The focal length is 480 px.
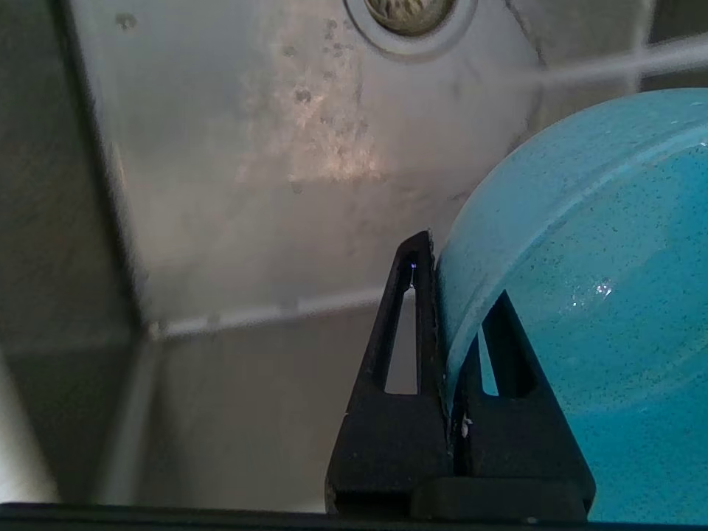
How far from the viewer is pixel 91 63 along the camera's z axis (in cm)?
33.5

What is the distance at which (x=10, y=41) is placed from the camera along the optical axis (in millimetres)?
236

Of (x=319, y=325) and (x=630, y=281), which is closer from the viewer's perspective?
(x=630, y=281)

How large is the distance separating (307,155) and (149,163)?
118 millimetres

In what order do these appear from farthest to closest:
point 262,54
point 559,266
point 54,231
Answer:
point 262,54 > point 54,231 > point 559,266

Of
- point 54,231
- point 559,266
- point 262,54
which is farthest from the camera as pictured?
point 262,54

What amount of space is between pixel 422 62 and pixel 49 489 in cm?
37.4

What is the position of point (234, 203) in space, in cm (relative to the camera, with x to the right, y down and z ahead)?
(-9.5, -4.9, 39.5)

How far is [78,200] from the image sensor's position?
0.30 m

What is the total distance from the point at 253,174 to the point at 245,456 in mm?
214

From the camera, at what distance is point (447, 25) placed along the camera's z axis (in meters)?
0.40

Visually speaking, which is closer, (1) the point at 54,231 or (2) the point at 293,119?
(1) the point at 54,231

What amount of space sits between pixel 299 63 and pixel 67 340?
0.25m

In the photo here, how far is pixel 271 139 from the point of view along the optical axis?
15.20 inches

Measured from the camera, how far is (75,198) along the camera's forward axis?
297 millimetres

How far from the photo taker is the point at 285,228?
41.3 centimetres

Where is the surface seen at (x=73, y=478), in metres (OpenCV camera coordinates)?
(-0.125, 0.095, 0.222)

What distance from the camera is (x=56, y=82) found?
0.29m

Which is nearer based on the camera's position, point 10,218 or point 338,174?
point 10,218

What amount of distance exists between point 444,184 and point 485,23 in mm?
139

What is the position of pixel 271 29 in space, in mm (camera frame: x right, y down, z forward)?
(-60, -173, 360)

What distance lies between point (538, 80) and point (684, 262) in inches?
13.13

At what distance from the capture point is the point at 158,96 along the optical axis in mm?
355
